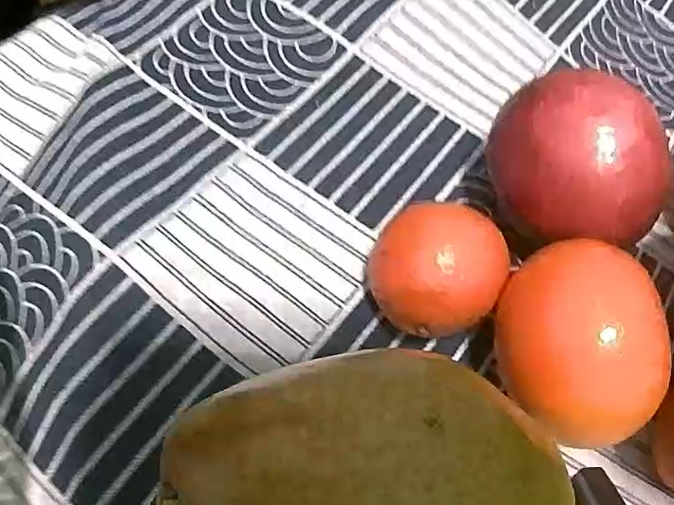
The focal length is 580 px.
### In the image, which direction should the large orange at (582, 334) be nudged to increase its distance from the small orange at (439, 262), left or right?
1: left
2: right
2

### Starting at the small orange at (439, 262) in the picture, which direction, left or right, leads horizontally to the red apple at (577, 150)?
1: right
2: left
1

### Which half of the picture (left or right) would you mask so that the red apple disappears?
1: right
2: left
1

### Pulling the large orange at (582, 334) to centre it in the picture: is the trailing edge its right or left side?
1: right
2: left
1

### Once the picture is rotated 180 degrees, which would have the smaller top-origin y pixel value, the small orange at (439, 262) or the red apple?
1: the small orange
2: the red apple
1

